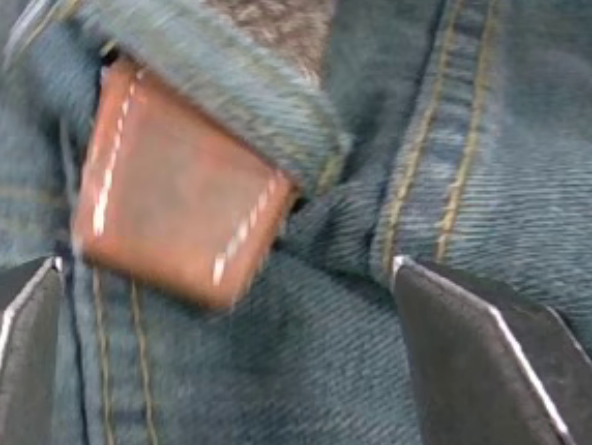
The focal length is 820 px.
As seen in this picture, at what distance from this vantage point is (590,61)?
17.4cm

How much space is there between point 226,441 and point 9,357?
4.2cm

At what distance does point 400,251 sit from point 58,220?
0.164ft

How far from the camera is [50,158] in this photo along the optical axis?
0.395 feet

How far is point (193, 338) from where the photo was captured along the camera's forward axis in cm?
11.5

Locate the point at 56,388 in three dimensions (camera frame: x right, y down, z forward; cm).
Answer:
(-3.1, 2.1, 10.2)

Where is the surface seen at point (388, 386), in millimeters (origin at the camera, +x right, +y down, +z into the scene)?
(13, 23, 121)

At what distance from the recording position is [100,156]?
0.361 ft

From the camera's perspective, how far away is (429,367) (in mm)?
105

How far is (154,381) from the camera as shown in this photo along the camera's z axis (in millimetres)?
109

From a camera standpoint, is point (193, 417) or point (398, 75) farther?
point (398, 75)

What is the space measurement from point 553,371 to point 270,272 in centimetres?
5.5

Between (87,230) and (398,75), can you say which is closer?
(87,230)

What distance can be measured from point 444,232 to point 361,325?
1.8cm

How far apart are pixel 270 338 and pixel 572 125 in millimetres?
70

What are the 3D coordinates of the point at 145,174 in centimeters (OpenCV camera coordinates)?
(-2.1, -0.7, 11.0)

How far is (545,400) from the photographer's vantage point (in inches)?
2.93

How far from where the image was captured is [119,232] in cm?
10.9

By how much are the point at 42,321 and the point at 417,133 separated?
0.071 m

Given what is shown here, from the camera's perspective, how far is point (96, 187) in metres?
0.110
